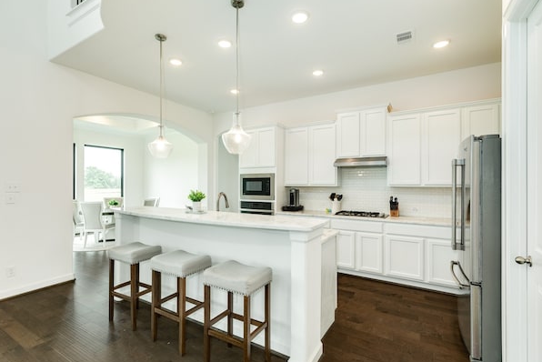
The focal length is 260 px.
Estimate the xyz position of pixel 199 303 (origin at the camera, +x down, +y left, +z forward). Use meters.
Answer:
(1.06, 0.62, 2.23)

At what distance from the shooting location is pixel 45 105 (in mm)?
3401

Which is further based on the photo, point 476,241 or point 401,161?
point 401,161

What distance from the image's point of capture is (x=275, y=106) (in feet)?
17.2

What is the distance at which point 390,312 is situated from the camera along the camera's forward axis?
2778mm

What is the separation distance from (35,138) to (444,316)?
524 cm

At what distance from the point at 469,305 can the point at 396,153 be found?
2.25 metres

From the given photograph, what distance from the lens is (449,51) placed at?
3.15m

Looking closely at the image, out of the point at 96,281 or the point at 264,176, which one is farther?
the point at 264,176

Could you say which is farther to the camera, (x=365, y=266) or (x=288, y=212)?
(x=288, y=212)

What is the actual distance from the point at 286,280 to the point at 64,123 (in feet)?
12.1

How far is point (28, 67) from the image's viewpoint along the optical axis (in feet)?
10.7

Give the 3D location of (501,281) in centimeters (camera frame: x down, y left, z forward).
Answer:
(71, -163, 185)

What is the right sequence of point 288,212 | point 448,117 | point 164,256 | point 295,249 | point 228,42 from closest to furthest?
point 295,249
point 164,256
point 228,42
point 448,117
point 288,212

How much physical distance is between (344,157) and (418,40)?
5.83 ft

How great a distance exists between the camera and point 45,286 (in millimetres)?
3346

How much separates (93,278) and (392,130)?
4799 millimetres

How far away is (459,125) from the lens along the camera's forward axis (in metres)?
3.39

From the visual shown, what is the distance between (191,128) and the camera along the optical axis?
17.9ft

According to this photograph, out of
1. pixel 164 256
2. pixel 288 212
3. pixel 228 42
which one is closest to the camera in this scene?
pixel 164 256

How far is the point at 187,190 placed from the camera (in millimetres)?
7382

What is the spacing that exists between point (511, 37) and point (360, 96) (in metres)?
2.81

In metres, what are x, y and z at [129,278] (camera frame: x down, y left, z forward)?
(1.15, 1.66, 3.03)
